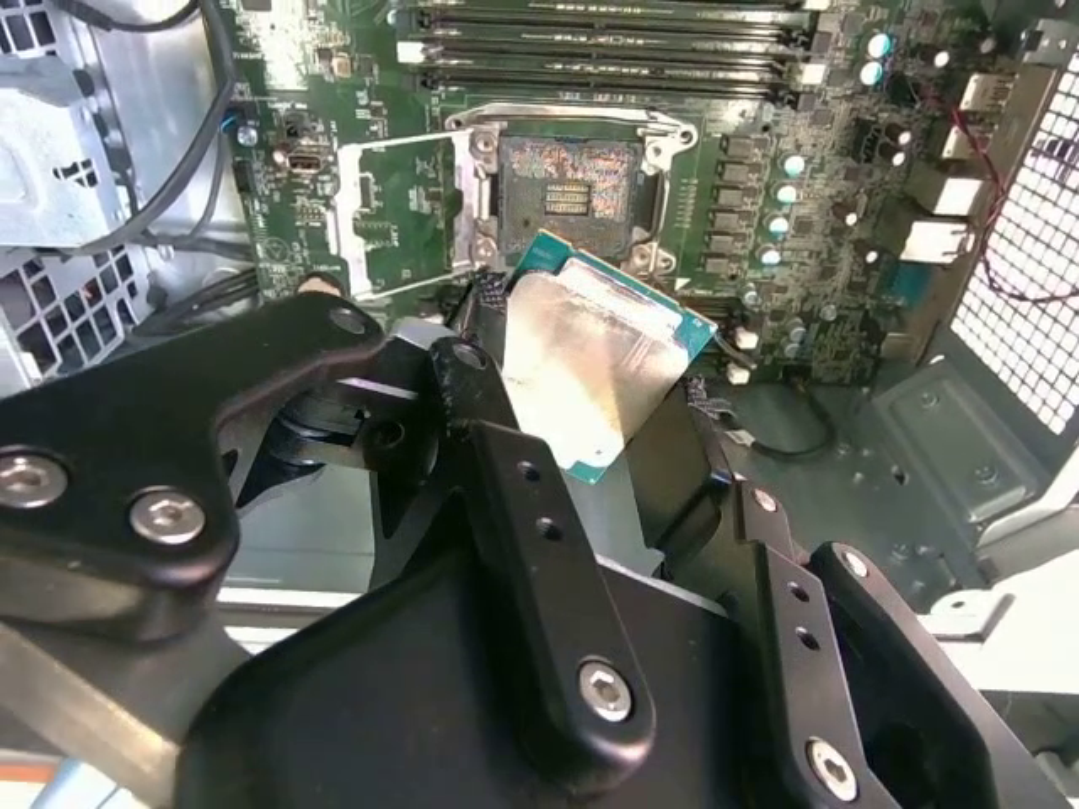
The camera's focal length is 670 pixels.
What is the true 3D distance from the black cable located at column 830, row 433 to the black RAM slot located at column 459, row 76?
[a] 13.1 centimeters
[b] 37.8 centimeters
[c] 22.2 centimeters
c
